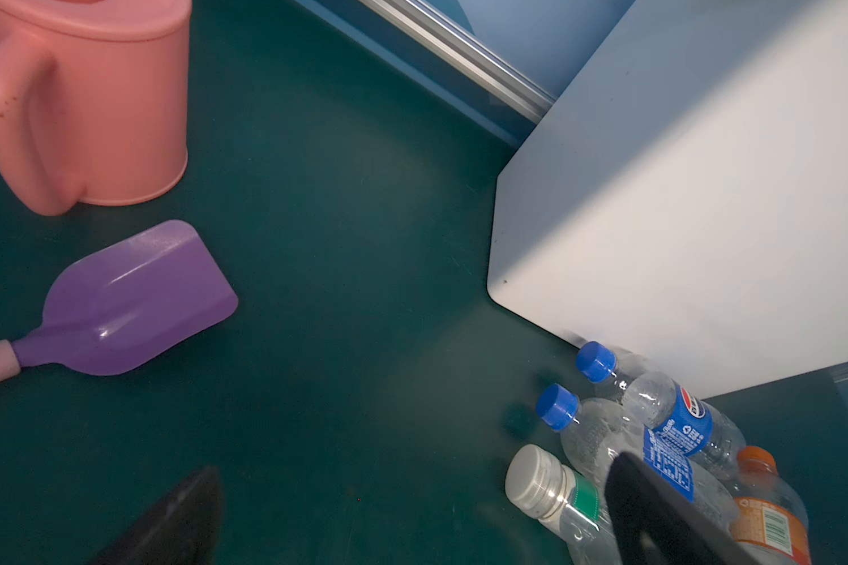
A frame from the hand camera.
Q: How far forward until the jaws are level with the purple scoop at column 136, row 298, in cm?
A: Roughly 12.2 centimetres.
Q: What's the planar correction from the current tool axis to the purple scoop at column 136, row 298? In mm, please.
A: It's 150 millimetres to the left and 29 millimetres down.
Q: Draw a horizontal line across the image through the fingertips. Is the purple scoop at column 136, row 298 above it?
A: Yes.
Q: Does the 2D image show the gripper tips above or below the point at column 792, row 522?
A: The gripper tips appear above the point at column 792, row 522 in the 2D image.
